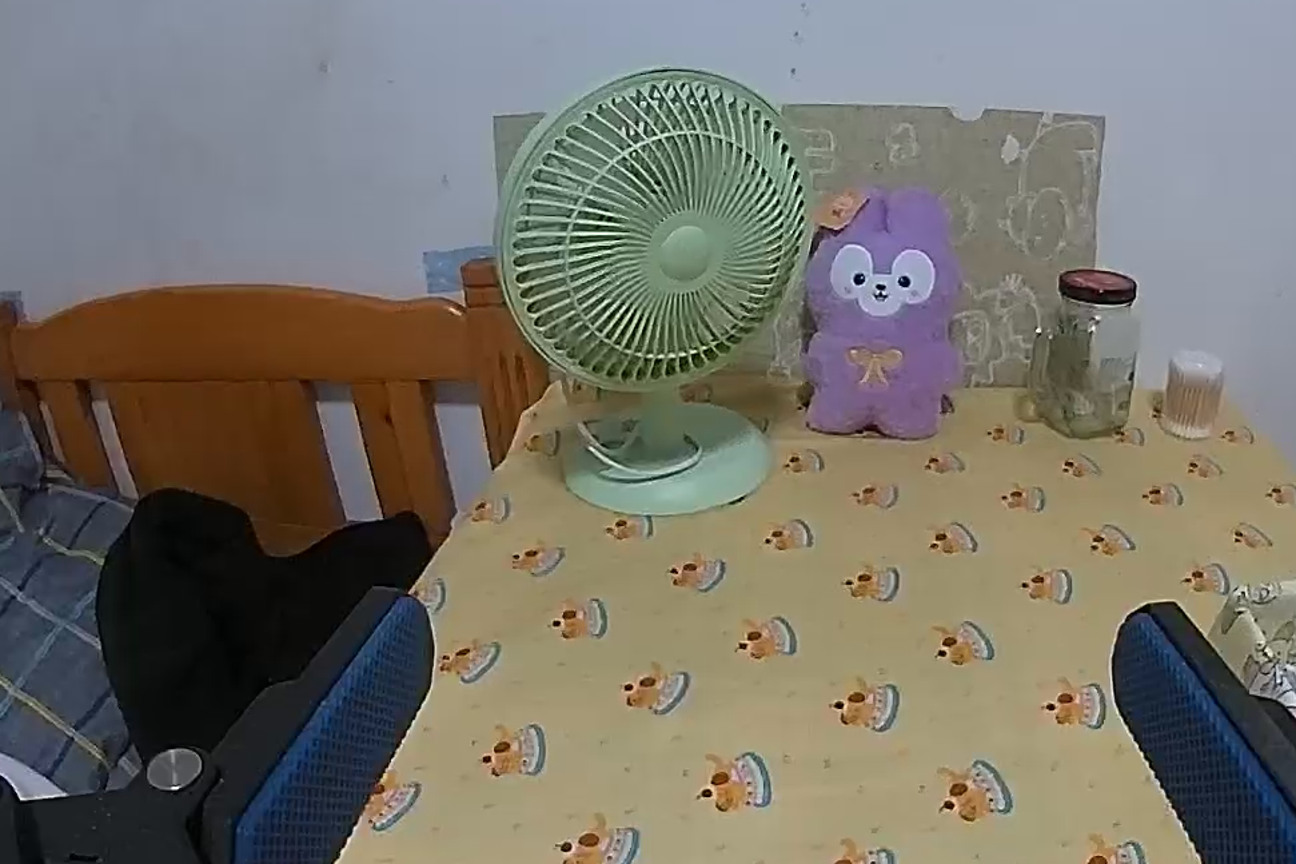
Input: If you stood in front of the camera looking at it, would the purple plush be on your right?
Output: no
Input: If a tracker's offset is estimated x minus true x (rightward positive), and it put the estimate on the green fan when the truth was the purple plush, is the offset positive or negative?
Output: negative
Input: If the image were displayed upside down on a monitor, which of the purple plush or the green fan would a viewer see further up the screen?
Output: the purple plush
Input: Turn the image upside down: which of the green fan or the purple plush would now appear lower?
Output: the green fan
